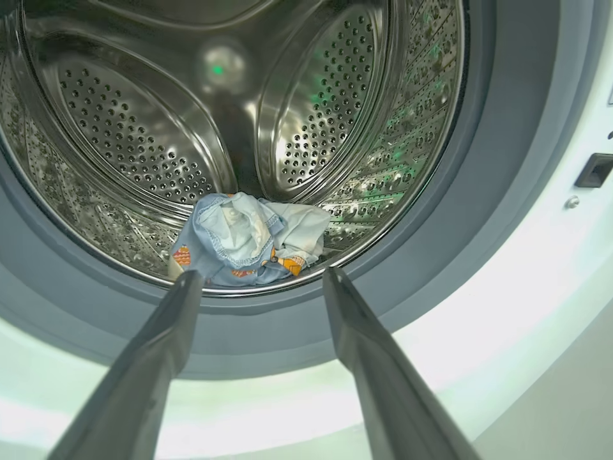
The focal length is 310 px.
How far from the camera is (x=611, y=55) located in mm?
159

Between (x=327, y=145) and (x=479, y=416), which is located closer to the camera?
(x=479, y=416)

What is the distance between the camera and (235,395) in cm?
24.1

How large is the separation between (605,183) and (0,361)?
0.380 metres

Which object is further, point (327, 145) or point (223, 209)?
point (327, 145)

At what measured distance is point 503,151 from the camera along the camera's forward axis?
7.80 inches

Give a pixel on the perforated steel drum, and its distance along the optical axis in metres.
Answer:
(130, 140), 0.436 metres

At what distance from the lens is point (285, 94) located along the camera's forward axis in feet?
1.523

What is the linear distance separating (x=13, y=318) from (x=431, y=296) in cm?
25.3

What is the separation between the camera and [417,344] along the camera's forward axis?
0.877 feet

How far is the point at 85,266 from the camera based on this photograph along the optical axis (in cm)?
20.5

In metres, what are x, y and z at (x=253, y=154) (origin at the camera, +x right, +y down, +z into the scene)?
(-0.086, -0.123, 0.502)

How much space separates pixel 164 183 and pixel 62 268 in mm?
331

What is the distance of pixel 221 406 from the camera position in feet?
0.801

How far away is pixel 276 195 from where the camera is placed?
553mm

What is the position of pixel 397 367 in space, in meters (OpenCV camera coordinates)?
(0.018, 0.028, 0.068)

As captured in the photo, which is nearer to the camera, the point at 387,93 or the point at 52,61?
the point at 52,61

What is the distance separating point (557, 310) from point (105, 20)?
0.531 meters
